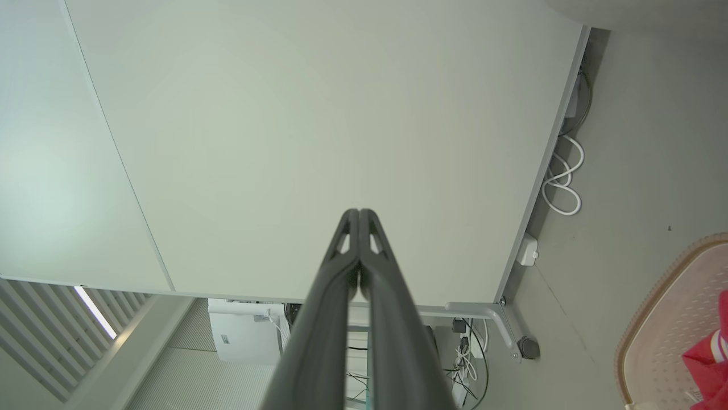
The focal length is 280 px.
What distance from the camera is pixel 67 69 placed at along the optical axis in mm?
631

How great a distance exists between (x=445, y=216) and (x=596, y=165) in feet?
1.235

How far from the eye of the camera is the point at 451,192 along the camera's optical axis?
0.765 meters

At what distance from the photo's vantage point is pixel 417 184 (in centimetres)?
75.9

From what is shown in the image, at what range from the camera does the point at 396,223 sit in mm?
825

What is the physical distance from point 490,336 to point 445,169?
33.27 inches

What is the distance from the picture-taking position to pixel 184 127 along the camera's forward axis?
70.0 centimetres

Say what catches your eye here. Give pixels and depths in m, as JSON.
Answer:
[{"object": "basket", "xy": [665, 318], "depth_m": 0.334}]

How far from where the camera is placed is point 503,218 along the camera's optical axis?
80.2 cm

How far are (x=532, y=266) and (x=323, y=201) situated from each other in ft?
2.276

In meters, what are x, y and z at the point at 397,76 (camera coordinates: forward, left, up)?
(0.627, -0.082, 0.286)

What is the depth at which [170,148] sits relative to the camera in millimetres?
729

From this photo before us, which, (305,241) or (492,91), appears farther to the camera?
(305,241)

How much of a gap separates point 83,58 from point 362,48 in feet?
2.175

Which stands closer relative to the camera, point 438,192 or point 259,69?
point 259,69

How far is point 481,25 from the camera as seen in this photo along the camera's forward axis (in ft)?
1.873

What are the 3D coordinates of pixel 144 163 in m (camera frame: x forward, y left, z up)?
(0.752, 0.602, 0.105)
